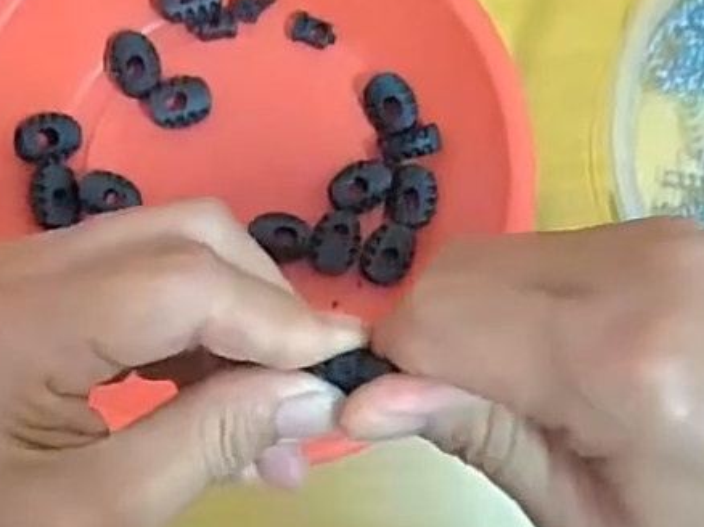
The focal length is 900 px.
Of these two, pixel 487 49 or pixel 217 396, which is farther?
pixel 487 49

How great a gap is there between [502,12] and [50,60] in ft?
0.545

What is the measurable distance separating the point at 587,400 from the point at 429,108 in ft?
0.587

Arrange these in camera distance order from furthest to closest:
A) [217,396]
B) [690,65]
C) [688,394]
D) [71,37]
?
[690,65] → [71,37] → [217,396] → [688,394]

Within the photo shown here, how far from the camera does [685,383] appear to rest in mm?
169

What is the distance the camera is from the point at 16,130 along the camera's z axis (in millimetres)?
301

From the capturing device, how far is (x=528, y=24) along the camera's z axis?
1.146 feet

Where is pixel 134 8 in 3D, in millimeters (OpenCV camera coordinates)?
(-78, -90, 319)

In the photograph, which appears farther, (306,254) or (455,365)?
(306,254)

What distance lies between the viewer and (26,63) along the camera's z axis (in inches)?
11.90

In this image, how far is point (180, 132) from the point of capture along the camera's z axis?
1.060 ft

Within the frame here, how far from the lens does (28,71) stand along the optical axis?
0.993ft

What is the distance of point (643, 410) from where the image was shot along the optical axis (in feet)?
0.551

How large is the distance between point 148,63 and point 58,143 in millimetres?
43

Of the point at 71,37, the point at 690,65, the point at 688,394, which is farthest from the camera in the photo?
the point at 690,65

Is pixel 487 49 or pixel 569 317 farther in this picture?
pixel 487 49

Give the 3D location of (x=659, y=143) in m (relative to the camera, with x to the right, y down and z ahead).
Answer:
(0.113, -0.044, 0.354)

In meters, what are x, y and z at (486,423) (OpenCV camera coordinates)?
(0.028, 0.034, 0.193)

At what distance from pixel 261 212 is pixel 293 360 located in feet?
0.449

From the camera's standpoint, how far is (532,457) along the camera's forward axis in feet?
0.635

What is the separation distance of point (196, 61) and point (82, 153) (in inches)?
2.10

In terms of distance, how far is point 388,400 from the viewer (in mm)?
191
